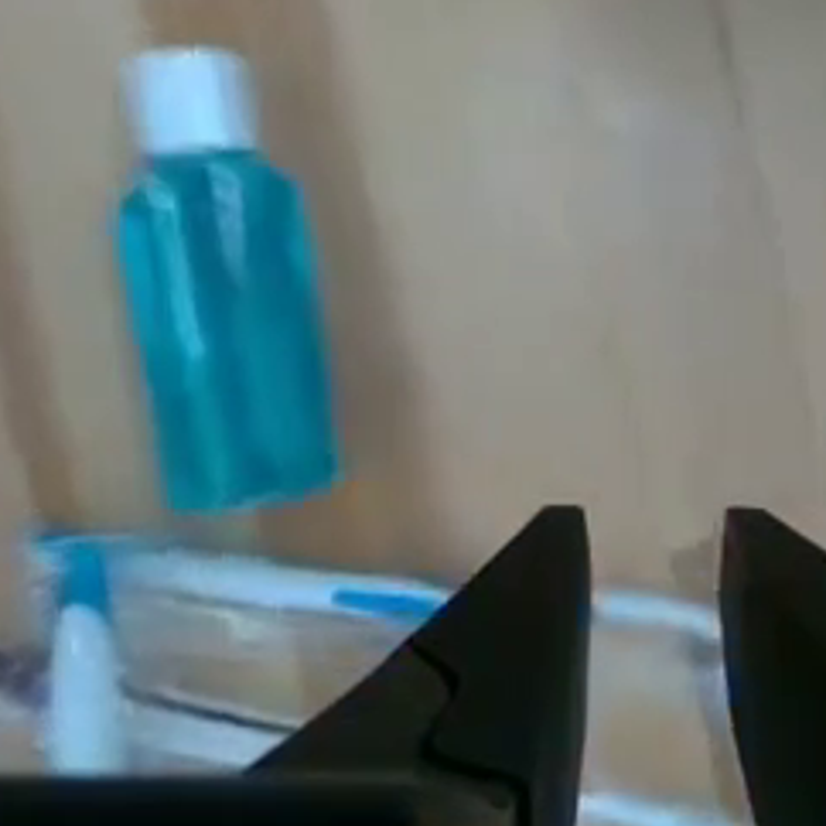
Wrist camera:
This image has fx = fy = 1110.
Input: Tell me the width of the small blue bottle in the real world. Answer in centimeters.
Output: around 3.6 centimeters
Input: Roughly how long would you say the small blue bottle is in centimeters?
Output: around 9.0 centimeters
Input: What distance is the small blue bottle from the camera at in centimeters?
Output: around 21.8 centimeters
